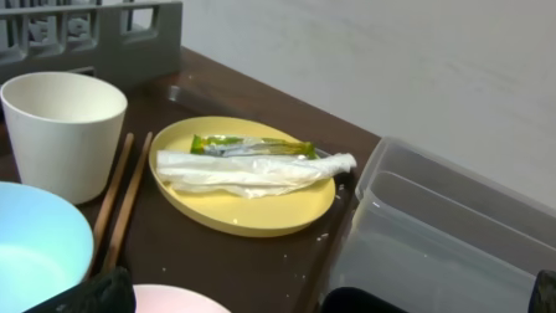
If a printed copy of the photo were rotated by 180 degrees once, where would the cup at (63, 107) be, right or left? Right
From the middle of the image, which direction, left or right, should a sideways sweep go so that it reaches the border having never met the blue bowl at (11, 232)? Right
